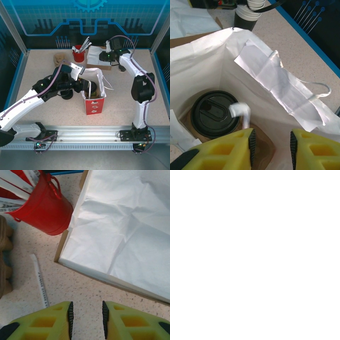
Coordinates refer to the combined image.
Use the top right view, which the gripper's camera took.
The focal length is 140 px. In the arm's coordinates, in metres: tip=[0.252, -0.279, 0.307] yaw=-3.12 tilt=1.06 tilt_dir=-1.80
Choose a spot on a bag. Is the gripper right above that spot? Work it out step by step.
Bag: at (264, 70)
Going straight down, the gripper lands at: (222, 156)
Offset right in the picture ≈ 0.014 m
Offset up in the picture ≈ 0.099 m
Picture right, in the arm's axes = (cos(yaw), sin(yaw)) = (cos(-3.12), sin(-3.12)) = (-1.000, -0.022)
Picture up, in the arm's axes = (-sin(yaw), cos(yaw)) = (0.022, -1.000)
Move = offset right × picture right + offset up × picture up = 0.014 × (-1.000, -0.022) + 0.099 × (0.022, -1.000) = (-0.012, -0.099) m
New position = tip + move = (0.252, -0.279) + (-0.012, -0.099) = (0.240, -0.378) m
Distance to move = √((-0.012)² + (-0.099)²) = 0.100 m
Lined up (within 0.02 m)? 0.100 ≥ 0.02, so no
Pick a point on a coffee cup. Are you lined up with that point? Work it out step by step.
Coffee cup: at (214, 113)
Going straight down, the gripper lands at: (222, 156)
Offset right in the picture ≈ -0.040 m
Offset up in the picture ≈ 0.064 m
Picture right, in the arm's axes = (cos(yaw), sin(yaw)) = (cos(-3.12), sin(-3.12)) = (-1.000, -0.022)
Picture up, in the arm's axes = (-sin(yaw), cos(yaw)) = (0.022, -1.000)
Move = offset right × picture right + offset up × picture up = -0.040 × (-1.000, -0.022) + 0.064 × (0.022, -1.000) = (0.041, -0.063) m
New position = tip + move = (0.252, -0.279) + (0.041, -0.063) = (0.293, -0.342) m
Distance to move = √(0.041² + (-0.063)²) = 0.075 m
Lined up (within 0.02 m)? 0.075 ≥ 0.02, so no
